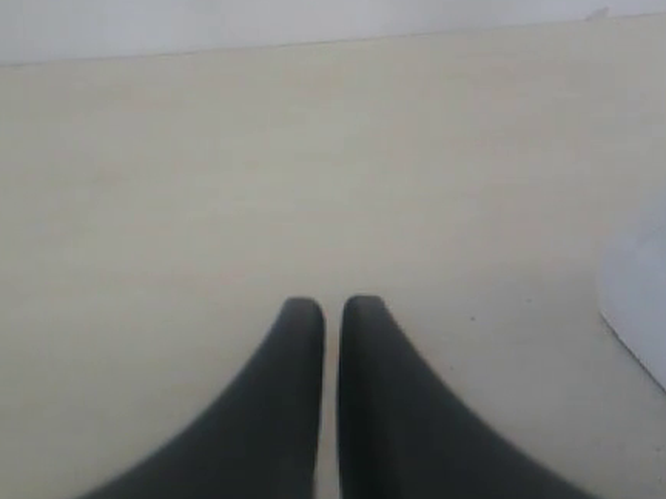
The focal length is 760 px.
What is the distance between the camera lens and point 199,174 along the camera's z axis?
49.7cm

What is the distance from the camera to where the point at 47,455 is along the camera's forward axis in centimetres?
32.8

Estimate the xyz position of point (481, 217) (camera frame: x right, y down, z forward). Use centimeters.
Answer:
(8.8, -1.9, 44.9)

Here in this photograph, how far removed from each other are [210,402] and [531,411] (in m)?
0.139

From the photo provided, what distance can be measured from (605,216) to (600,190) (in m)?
0.029

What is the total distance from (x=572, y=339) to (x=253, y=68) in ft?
1.225

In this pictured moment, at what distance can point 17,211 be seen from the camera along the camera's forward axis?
46.9 cm

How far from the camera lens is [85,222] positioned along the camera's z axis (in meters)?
0.458

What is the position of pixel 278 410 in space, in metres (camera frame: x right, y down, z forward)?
(-0.006, 0.017, 0.082)

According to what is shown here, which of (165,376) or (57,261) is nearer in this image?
(165,376)

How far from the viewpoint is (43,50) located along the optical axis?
0.646 meters

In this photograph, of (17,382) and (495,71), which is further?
(495,71)

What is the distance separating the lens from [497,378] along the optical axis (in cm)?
35.1

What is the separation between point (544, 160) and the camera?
19.59 inches

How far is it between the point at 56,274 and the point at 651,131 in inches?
15.69

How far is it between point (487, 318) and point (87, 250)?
0.741 feet

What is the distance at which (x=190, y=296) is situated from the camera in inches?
15.84

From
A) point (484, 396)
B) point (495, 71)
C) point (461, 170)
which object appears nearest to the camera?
point (484, 396)

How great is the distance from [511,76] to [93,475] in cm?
43.9

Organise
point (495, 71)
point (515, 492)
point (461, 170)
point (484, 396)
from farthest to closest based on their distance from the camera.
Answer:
point (495, 71), point (461, 170), point (484, 396), point (515, 492)

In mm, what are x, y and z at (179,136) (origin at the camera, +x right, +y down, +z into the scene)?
(-110, -81, 539)

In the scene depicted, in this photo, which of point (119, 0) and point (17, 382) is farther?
point (119, 0)

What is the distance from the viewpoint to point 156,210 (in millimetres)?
466
